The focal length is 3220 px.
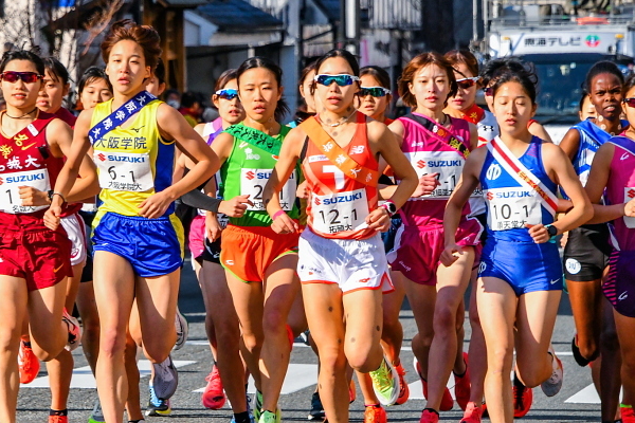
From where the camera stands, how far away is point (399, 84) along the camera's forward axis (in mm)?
18805

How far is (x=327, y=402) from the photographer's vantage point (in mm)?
15369

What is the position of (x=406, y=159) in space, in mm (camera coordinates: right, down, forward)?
(434, -254, 15645)

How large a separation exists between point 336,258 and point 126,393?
1188mm

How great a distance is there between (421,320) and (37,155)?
3005mm

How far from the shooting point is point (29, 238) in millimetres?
15955

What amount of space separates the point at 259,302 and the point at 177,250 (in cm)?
138

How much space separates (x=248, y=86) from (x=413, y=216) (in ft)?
5.42

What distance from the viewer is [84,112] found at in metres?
16.1

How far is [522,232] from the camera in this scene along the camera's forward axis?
49.9 ft

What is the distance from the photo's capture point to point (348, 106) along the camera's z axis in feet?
51.3

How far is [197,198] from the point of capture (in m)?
16.0

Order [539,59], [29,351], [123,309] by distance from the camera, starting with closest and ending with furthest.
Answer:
[123,309] → [29,351] → [539,59]

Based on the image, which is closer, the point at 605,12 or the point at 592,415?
the point at 592,415

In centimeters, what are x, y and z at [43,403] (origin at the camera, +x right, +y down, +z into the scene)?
(-168, 118, 1981)

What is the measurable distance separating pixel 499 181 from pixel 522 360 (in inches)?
34.8

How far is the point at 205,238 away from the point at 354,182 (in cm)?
238

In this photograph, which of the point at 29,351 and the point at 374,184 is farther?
the point at 29,351

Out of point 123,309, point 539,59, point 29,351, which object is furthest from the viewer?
point 539,59

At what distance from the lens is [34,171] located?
1615cm

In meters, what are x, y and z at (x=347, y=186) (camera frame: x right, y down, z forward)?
(0.14, -0.12, 15.27)

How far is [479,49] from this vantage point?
174 ft
